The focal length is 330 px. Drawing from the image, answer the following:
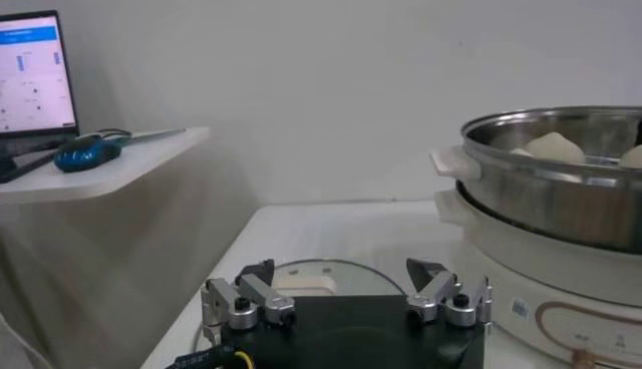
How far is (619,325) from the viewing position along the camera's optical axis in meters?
0.29

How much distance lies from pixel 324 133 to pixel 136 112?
0.44 m

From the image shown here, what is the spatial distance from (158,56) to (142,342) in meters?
0.86

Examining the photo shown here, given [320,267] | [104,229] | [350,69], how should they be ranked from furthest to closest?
1. [104,229]
2. [350,69]
3. [320,267]

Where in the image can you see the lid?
(302, 276)

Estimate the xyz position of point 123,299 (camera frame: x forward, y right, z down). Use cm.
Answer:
(96.8, -59.4, 33.1)

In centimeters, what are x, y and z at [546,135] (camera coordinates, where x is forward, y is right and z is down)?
(43.4, 29.5, -6.9)

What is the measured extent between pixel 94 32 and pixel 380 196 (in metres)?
0.72

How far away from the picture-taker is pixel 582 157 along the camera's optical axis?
0.42m

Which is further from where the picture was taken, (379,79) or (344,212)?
(344,212)

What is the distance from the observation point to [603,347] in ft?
0.99

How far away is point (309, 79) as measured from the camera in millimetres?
682

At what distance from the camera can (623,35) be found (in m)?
0.58

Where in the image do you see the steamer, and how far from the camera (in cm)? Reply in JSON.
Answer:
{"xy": [542, 192], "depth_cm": 29.1}

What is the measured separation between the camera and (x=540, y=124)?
18.65 inches

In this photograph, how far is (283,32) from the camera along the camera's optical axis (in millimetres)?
654

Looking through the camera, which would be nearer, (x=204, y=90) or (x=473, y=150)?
(x=473, y=150)

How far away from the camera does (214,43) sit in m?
0.68

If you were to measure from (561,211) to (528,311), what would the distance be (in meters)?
0.12
